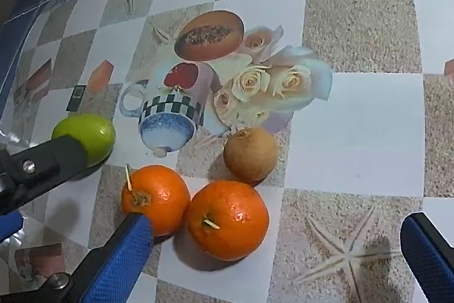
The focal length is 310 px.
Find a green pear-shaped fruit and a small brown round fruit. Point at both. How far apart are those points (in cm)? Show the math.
Green pear-shaped fruit: at (93, 130), depth ~ 17.3 cm
Small brown round fruit: at (251, 151), depth ~ 13.9 cm
Offset across the image ~ 10.4 cm
Depth offset = 17.3 - 13.9 = 3.4 cm
Distance = sqrt(offset across the image**2 + depth offset**2) = sqrt(10.4**2 + 3.4**2) = 10.9 cm
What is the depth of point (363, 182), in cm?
13.8
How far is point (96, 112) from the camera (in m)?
0.215
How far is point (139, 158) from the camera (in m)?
0.186
